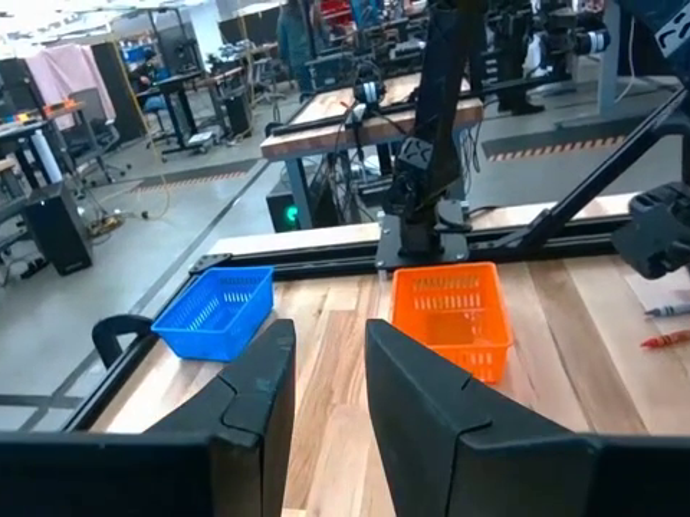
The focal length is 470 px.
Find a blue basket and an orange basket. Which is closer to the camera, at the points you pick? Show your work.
Blue basket: pixel (214, 312), depth ≈ 68.9 cm
Orange basket: pixel (450, 319), depth ≈ 54.7 cm
Compare the depths: 54.7 < 68.9
Closer to the camera: orange basket
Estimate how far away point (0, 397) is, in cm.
219.6
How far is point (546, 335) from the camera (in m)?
0.487
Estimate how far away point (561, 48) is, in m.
1.417
